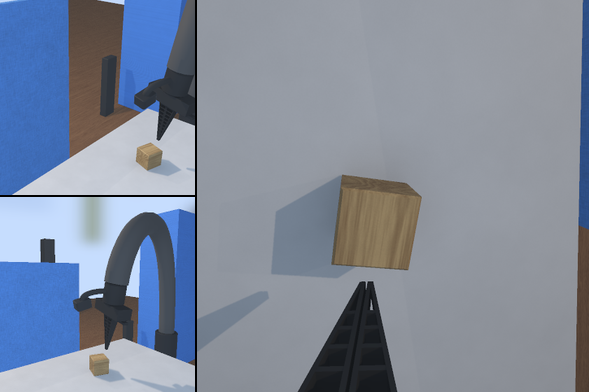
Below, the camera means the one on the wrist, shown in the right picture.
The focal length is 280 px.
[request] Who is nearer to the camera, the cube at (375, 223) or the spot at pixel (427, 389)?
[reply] The cube at (375, 223)
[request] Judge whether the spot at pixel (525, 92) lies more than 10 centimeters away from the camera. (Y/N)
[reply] Y
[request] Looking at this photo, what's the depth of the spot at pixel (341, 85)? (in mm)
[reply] 169 millimeters
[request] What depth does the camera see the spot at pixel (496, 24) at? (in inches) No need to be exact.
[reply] 7 inches
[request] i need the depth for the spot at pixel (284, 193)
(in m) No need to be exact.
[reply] 0.18 meters
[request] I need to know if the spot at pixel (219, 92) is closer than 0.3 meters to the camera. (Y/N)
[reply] Y
